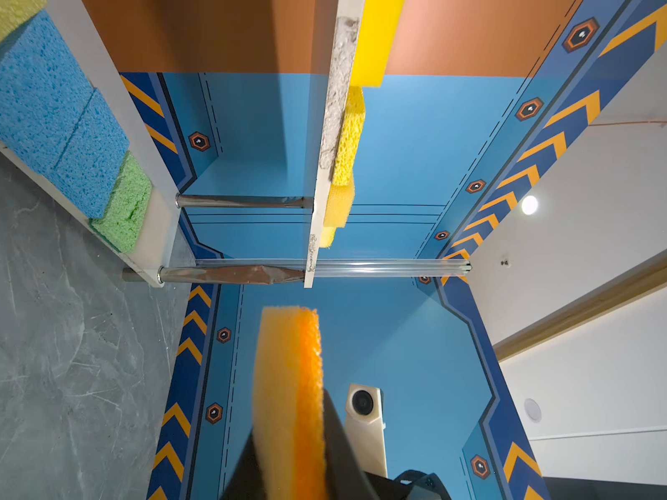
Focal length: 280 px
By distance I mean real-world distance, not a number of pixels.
Q: Give an estimate of the distance between pixel [184, 249] and pixel [603, 317].
A: approximately 2.158 meters
Q: Where along the depth axis is pixel [140, 181], counting from the camera?
A: approximately 0.376 meters
Q: Is the camera more than 2 meters away from pixel [472, 394]? Yes or no?
A: no
Q: distance between pixel [29, 141] and pixel [328, 303]?
A: approximately 0.807 meters
Q: Distance of pixel [29, 141] from the lens?
A: approximately 0.210 meters
Q: dist pixel [526, 471] to pixel [140, 181]?
A: approximately 1.044 meters
Q: Given 2 meters, is pixel [328, 303] nearer the camera than that? Yes or no?
A: yes
Q: depth check: pixel [603, 317] vs pixel [526, 471], which is farther
A: pixel [603, 317]
